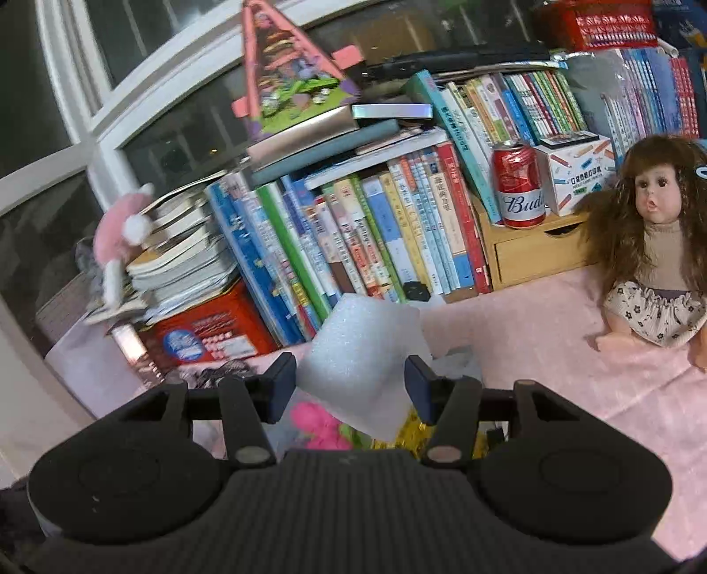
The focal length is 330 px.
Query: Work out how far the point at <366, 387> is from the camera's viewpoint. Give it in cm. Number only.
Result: 12.1
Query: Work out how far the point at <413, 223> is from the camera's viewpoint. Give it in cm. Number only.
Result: 46.4
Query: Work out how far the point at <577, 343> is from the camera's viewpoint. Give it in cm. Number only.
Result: 31.0
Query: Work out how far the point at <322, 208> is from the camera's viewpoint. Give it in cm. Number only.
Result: 45.2
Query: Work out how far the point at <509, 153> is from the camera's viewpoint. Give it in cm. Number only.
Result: 35.3
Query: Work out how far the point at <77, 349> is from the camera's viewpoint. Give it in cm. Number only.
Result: 49.0
